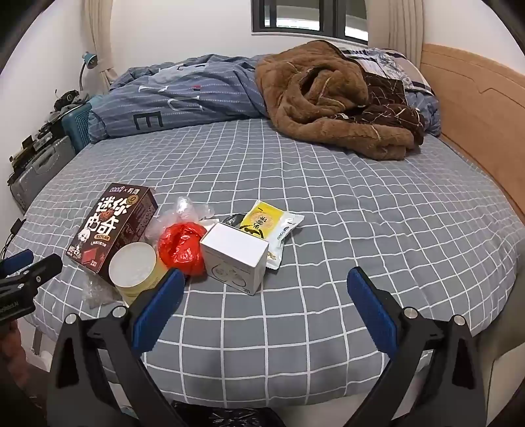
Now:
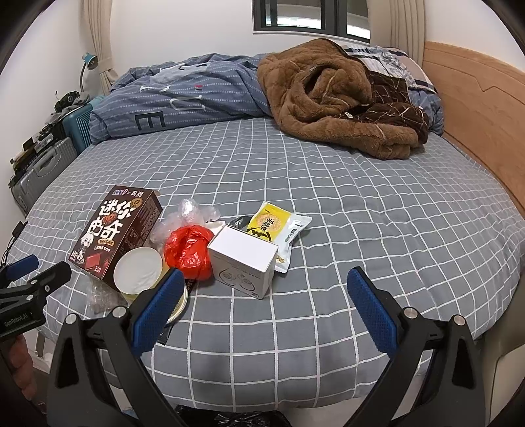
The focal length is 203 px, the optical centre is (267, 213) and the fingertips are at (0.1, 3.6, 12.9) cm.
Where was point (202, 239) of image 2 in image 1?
[196, 236]
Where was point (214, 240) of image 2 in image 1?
[206, 236]
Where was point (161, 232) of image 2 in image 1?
[156, 228]
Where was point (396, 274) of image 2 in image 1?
[389, 273]
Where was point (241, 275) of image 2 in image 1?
[232, 271]
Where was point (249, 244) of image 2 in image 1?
[242, 241]
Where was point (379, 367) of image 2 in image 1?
[370, 364]
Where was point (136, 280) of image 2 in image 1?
[131, 275]
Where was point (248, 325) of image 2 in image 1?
[239, 321]
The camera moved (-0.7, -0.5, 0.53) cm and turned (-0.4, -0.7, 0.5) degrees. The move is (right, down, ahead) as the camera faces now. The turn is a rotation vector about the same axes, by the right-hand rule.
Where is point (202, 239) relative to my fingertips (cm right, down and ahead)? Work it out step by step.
Same point in image 1: (196, 236)
Lens distortion: small
With the camera's turn undone = (196, 236) rotated by (0.4, 0.7, -0.5) degrees = (199, 235)
Parallax in y = 235 - 239 = -4 px, too small to triangulate
Estimated depth: about 25.5 cm
Right of the camera: about -8.6 cm
Down from the camera: about 3.4 cm
Offset = (right, down, depth) - fingertips = (-8.6, 3.4, 25.5) - (0.1, 3.6, 12.9) = (-8.7, -0.2, 12.6) cm
Would the fingertips close on that exact spot? no
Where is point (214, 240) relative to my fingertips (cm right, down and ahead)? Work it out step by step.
Same point in image 1: (206, 236)
Lens distortion: small
With the camera's turn undone = (206, 236) rotated by (0.4, 0.7, -0.5) degrees = (209, 235)
Parallax in x = 209 - 214 = -5 px, too small to triangulate
Estimated depth: about 22.1 cm
Right of the camera: about -6.0 cm
Down from the camera: about 3.0 cm
Offset = (right, down, depth) - fingertips = (-6.0, 3.0, 22.1) - (0.1, 3.6, 12.9) = (-6.1, -0.6, 9.2) cm
Would the fingertips close on that exact spot? no
